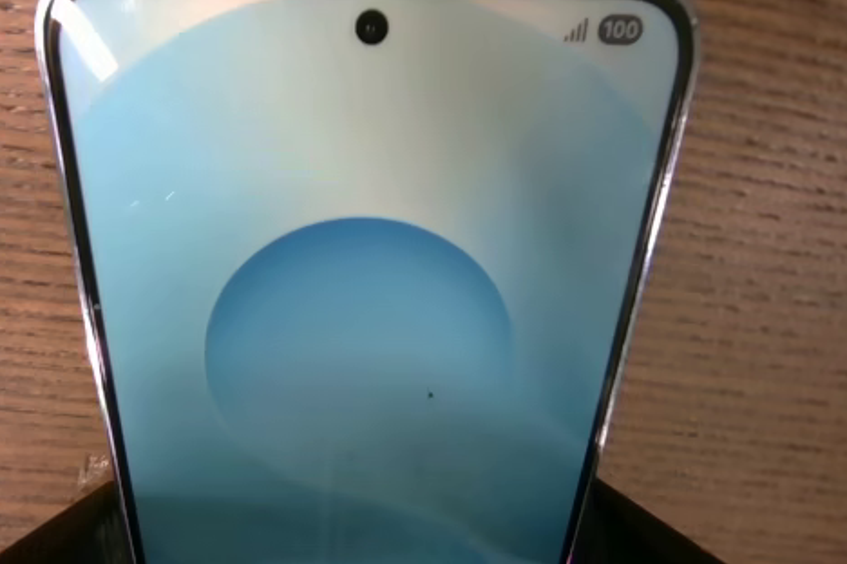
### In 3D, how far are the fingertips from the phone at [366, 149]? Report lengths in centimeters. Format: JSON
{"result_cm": 5.8}

